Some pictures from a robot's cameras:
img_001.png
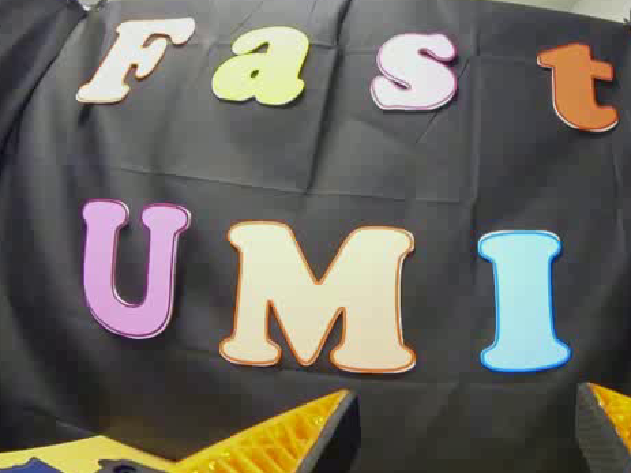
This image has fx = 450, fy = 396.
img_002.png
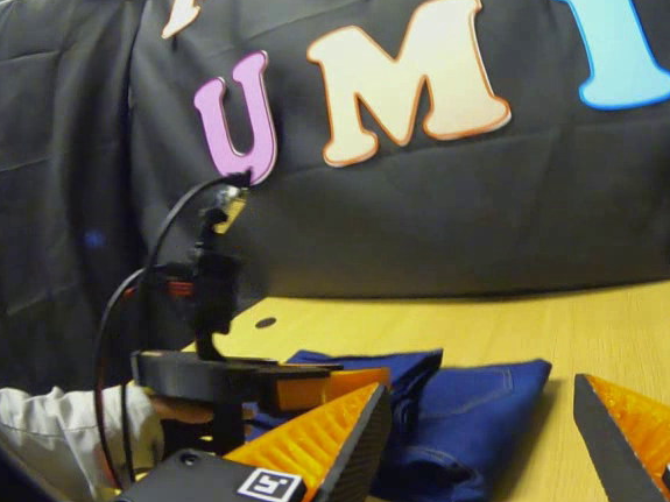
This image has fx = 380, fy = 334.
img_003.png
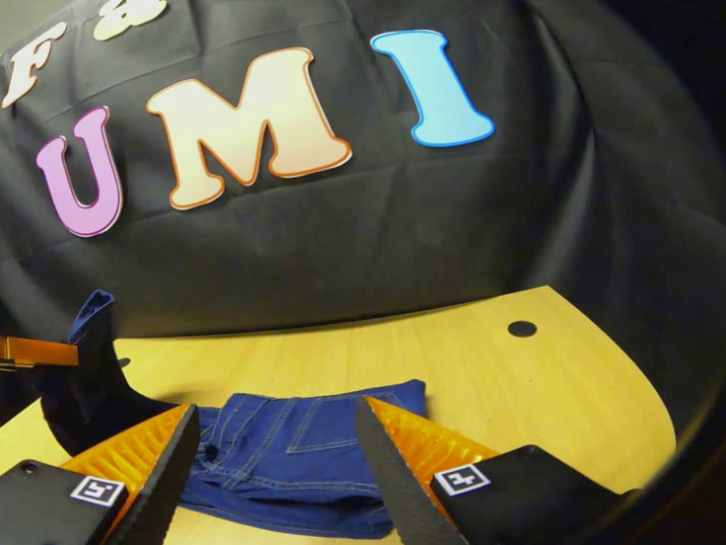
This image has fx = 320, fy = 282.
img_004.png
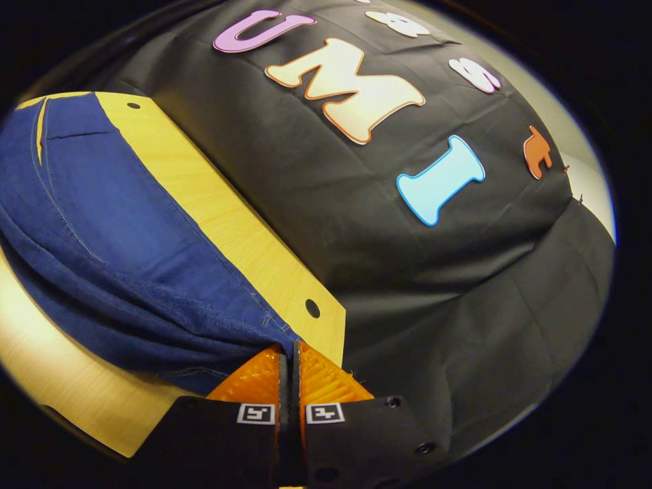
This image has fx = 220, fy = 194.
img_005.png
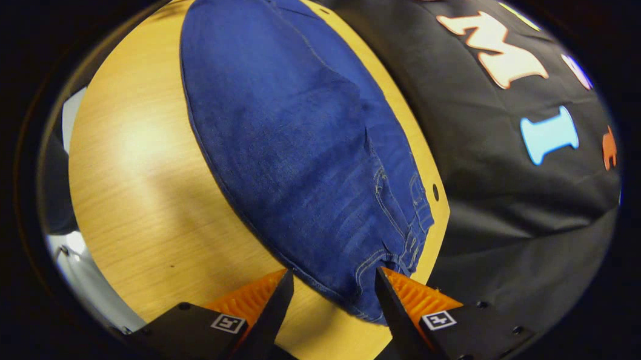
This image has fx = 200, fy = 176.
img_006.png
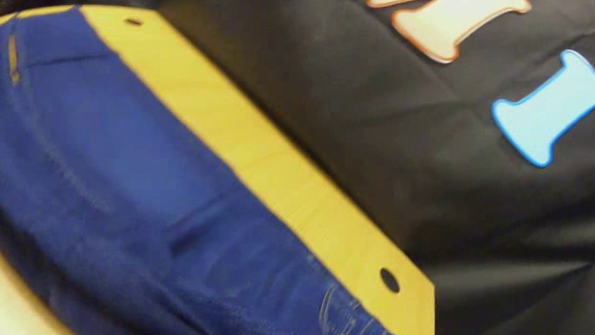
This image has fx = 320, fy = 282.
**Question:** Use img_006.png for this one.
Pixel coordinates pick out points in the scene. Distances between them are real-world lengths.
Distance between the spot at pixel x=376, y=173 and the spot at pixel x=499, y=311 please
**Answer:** Approximately 54.9 cm.

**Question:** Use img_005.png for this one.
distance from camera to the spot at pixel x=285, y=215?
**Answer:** Roughly 15.7 cm from the viewpoint.

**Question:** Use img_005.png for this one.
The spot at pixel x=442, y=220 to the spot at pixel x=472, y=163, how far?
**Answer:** I'd say 24.9 cm.

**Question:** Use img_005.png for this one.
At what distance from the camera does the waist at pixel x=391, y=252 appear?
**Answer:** The camera is 22.8 cm from the waist at pixel x=391, y=252.

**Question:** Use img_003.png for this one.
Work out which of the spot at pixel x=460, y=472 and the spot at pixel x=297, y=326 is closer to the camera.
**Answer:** The spot at pixel x=460, y=472 is closest.

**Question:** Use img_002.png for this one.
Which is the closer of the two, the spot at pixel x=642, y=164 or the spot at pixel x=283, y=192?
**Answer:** The spot at pixel x=642, y=164 is closer.

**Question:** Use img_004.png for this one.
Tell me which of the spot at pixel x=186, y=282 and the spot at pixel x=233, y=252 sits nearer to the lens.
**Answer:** The spot at pixel x=186, y=282, by the look of it.

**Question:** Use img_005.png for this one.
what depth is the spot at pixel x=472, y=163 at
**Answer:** 50.4 cm or so.

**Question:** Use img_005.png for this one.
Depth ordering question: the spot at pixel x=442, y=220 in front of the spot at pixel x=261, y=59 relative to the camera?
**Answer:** no

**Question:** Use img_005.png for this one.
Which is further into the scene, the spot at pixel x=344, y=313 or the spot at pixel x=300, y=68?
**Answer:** The spot at pixel x=300, y=68 is the farther one.

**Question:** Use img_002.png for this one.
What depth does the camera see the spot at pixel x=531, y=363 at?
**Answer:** Looks like 37.6 cm.

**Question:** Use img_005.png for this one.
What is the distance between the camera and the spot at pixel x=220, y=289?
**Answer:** Its depth is about 10.5 cm.

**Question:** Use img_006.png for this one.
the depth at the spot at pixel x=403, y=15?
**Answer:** The spot at pixel x=403, y=15 sits about 49.8 cm away.

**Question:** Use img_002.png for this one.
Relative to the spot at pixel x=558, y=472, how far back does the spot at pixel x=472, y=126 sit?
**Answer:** Around 30.3 cm deeper.

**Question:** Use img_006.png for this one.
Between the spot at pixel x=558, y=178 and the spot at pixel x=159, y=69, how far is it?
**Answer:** Estimated: 83.7 cm.

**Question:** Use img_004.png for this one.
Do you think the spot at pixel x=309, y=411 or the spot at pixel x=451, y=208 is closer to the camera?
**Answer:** The spot at pixel x=309, y=411, I think.

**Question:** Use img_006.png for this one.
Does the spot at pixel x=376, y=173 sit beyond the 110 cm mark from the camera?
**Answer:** no

